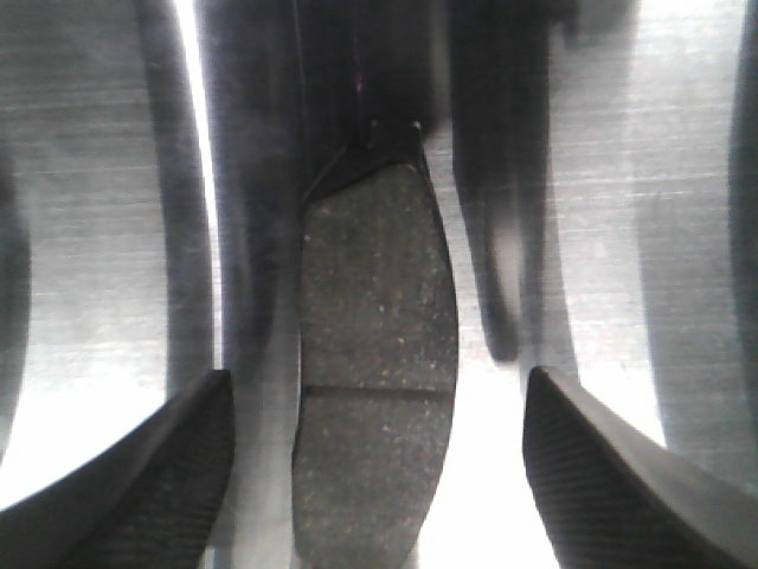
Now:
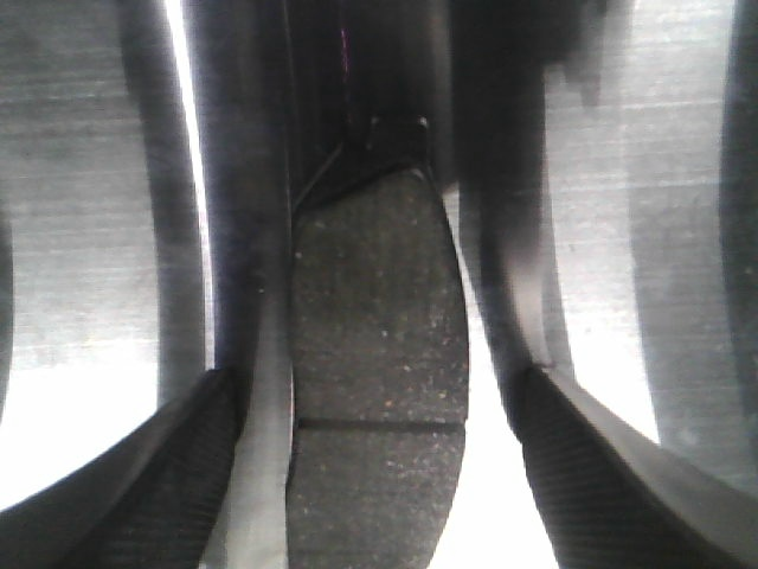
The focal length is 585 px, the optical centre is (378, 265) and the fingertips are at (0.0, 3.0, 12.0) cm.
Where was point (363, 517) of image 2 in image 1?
[361, 479]
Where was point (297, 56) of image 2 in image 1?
[308, 68]
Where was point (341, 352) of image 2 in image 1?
[343, 325]
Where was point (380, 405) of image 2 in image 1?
[377, 374]
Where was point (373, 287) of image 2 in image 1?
[372, 266]
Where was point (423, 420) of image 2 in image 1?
[415, 388]
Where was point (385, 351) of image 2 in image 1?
[382, 324]
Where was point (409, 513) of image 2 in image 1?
[403, 476]
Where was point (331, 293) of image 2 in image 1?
[334, 272]
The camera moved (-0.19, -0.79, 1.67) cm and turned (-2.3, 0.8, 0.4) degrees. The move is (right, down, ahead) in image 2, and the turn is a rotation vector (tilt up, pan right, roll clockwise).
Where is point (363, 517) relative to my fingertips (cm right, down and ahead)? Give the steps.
Same point in image 1: (361, 479)
Lens distortion: small
Corrected for the turn = (361, 479) rotated by (2.3, -0.8, -0.4) degrees = (355, 453)
Parallax in y = 453 − 517 = -64 px
Pixels from centre = 453 − 265 = 188 px
Depth = (focal length × move down − pixels from centre × move ahead) ÷ parallax = (585 × (-0.79) − 188 × 1.67) ÷ (-64) = (-462.15 − 313.96) ÷ (-64) = -776.11 ÷ (-64) = 12.1 cm
Right of the camera = (x − centre x) × depth ÷ focal length = (363 − 378) × 12.1 ÷ 585 = -0.3 cm
Down from the camera = (y − centre y) × depth ÷ focal length = (517 − 265) × 12.1 ÷ 585 = 5.2 cm
From the fingertips = (right, down, depth) − fingertips = (-0.3, 5.2, 12.1) − (0.0, 3.0, 12.0) = (-0.3, 2.2, 0.1) cm
Is that point where the fingertips would close? no
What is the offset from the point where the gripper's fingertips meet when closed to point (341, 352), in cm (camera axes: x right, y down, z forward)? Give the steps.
Same point in image 1: (343, 325)
Lens distortion: small
Corrected for the turn = (343, 325) rotated by (2.3, -0.8, -0.4) degrees = (335, 302)
Parallax in y = 302 − 352 = -50 px
Pixels from centre = 302 − 265 = 37 px
Depth = (focal length × move down − pixels from centre × move ahead) ÷ parallax = (585 × (-0.79) − 37 × 1.67) ÷ (-50) = (-462.15 − 61.79) ÷ (-50) = -523.94 ÷ (-50) = 10.5 cm
Right of the camera = (x − centre x) × depth ÷ focal length = (341 − 378) × 10.5 ÷ 585 = -0.7 cm
Down from the camera = (y − centre y) × depth ÷ focal length = (352 − 265) × 10.5 ÷ 585 = 1.6 cm
From the fingertips = (right, down, depth) − fingertips = (-0.7, 1.6, 10.5) − (0.0, 3.0, 12.0) = (-0.7, -1.4, -1.5) cm
Is that point where the fingertips would close? no
